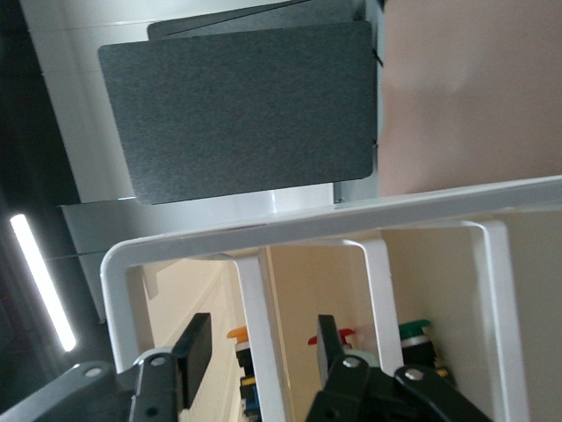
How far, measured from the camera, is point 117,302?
0.163 m

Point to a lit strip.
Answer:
(39, 281)

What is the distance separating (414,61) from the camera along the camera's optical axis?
442mm

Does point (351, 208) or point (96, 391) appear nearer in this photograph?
point (96, 391)

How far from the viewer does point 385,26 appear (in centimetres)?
51.9

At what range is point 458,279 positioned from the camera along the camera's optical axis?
22.7cm

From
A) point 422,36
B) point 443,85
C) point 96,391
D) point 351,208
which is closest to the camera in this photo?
point 96,391

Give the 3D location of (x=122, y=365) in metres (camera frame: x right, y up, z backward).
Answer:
(-0.078, -0.073, -0.164)

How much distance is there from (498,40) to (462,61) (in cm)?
5.3

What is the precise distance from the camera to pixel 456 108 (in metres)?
0.360

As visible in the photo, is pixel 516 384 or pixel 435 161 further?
pixel 435 161

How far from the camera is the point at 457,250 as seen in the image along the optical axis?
21.9 cm

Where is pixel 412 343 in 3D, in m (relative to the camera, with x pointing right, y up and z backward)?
(0.104, -0.104, -0.273)

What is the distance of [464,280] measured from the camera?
22.0 centimetres

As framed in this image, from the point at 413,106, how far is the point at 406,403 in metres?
0.435

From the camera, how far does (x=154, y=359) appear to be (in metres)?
0.117

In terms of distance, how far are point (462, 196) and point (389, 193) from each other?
0.424 metres
